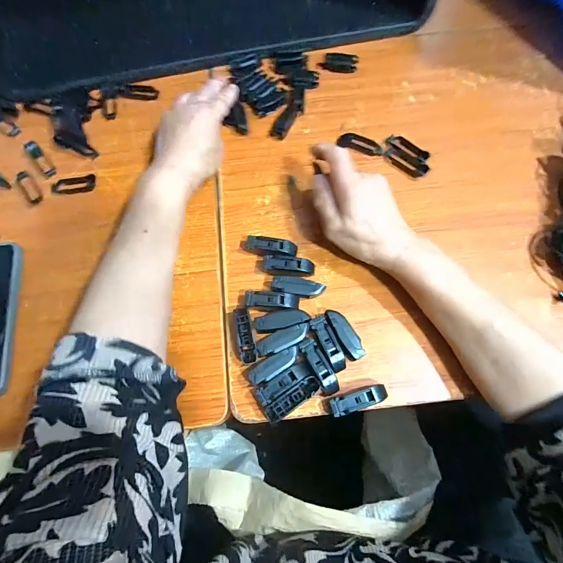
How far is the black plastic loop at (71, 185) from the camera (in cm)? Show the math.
Opposite edges: (51, 189), (96, 181)
Physical size ≈ 5.6 cm
Size in the image = √((96 - 51)² + (189 - 181)²) = 46 px
Focal length ≈ 340 px
Distance from the camera = focal length · physical size / size in the image = 340 · 5.6 / 46 = 41.4 cm
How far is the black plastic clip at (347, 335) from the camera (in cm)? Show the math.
Opposite edges: (331, 310), (359, 359)
Physical size ≈ 5.6 cm
Size in the image = √((359 - 331)² + (359 - 310)²) = 56 px
Distance from the camera = focal length · physical size / size in the image = 340 · 5.6 / 56 = 34.0 cm
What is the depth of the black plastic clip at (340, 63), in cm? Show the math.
Opposite edges: (323, 61), (357, 64)
Physical size ≈ 4.6 cm
Size in the image = √((357 - 323)² + (64 - 61)²) = 34 px
Distance from the camera = focal length · physical size / size in the image = 340 · 4.6 / 34 = 46.0 cm
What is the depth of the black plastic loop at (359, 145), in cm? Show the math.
Opposite edges: (337, 138), (383, 152)
Physical size ≈ 6.0 cm
Size in the image = √((383 - 337)² + (152 - 138)²) = 48 px
Distance from the camera = focal length · physical size / size in the image = 340 · 6.0 / 48 = 42.5 cm
